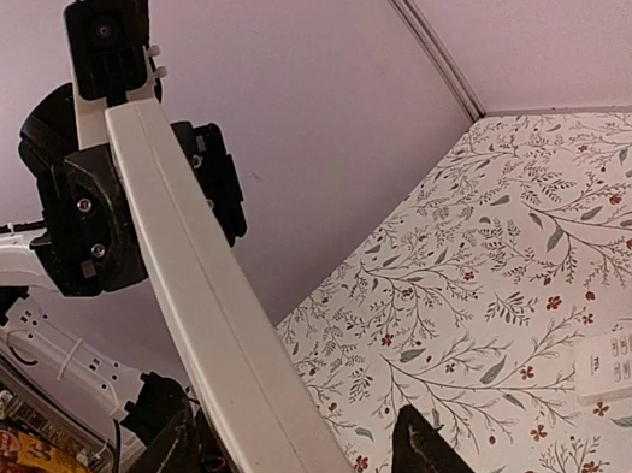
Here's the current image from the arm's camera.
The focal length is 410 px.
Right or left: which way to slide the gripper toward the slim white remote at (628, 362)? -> right
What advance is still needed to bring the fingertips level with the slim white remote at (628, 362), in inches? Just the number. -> 3.7
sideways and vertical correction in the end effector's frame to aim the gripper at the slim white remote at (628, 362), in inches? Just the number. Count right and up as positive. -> (10.2, -4.3)
